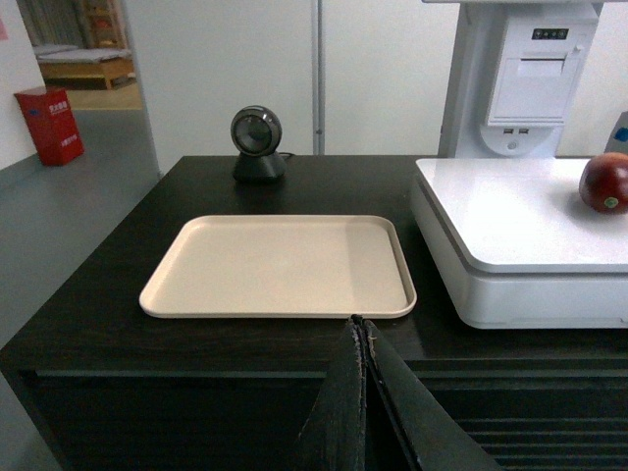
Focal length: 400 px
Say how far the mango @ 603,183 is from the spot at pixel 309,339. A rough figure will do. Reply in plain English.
roughly 34 centimeters

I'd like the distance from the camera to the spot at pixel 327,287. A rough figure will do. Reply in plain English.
Looks like 46 centimeters.

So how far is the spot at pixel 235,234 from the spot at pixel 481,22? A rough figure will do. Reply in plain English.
About 46 centimeters.

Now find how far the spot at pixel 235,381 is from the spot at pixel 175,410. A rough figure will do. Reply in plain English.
Looks like 8 centimeters.

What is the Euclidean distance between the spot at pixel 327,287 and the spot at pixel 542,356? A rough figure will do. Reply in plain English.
I'd say 23 centimeters.

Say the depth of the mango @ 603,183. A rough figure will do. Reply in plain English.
Its depth is about 40 centimeters.

